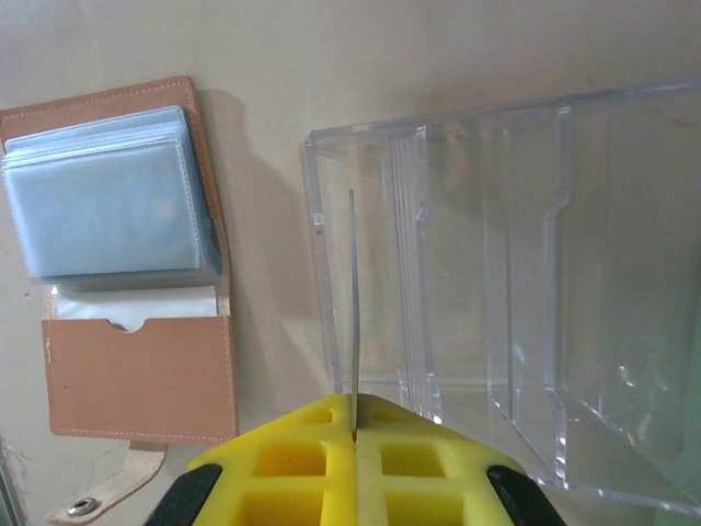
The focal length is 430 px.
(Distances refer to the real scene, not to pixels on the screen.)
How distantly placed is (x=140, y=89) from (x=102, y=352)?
121mm

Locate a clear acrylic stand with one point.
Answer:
(493, 274)

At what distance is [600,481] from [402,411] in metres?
0.143

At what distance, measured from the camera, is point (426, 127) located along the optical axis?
156 mm

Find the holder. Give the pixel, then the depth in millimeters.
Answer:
(142, 378), 197 millimeters

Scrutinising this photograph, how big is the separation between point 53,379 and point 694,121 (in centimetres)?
28.6

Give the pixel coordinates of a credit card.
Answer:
(354, 296)

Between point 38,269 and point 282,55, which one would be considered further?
point 38,269

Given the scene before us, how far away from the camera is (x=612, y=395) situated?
0.533 ft

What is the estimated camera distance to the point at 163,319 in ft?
0.629

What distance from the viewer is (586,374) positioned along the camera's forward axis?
16.3 centimetres

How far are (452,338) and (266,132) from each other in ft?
0.364

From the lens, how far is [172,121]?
17.3 cm

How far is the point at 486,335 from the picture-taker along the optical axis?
0.552 feet

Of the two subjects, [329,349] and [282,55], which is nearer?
[282,55]

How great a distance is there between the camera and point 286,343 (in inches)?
7.60

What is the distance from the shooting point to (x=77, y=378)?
20.7cm

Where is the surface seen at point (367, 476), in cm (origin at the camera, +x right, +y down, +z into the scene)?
(0.3, 3.0, 6.0)

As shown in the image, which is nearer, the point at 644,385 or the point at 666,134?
the point at 666,134

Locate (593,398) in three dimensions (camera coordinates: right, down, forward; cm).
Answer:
(9.4, 5.2, 16.5)
